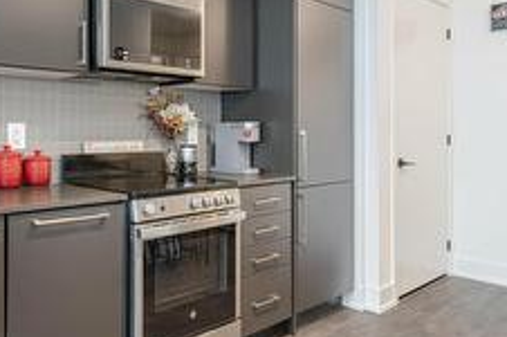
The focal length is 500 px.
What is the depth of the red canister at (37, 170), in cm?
236.9
